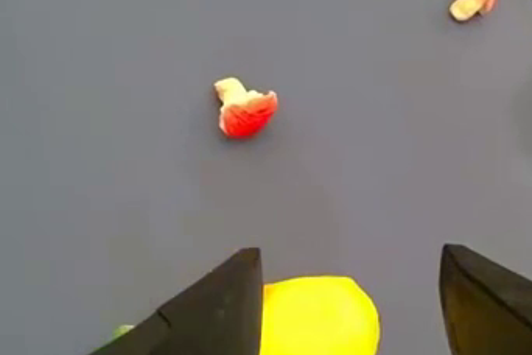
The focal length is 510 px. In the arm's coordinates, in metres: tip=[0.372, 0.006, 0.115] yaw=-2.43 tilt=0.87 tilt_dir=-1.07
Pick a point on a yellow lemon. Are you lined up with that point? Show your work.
Yellow lemon: at (321, 329)
Where the gripper would land if lowered straight down: (270, 345)
Gap right in the picture ≈ 0.018 m
Gap up in the picture ≈ 0.007 m
Picture right, in the arm's axes = (cos(yaw), sin(yaw)) = (cos(-2.43), sin(-2.43)) = (-0.757, -0.653)
Picture up, in the arm's axes = (-sin(yaw), cos(yaw)) = (0.653, -0.757)
Move = gap right * picture right + gap up * picture up = 0.018 * (-0.757, -0.653) + 0.007 * (0.653, -0.757) = (-0.009, -0.017) m
Target = tip + move = (0.372, 0.006) + (-0.009, -0.017) = (0.363, -0.011) m
Length of the move = sqrt((-0.009)^2 + (-0.017)^2) = 0.019 m
Lined up (within 0.02 m)? 0.019 < 0.02, so yes
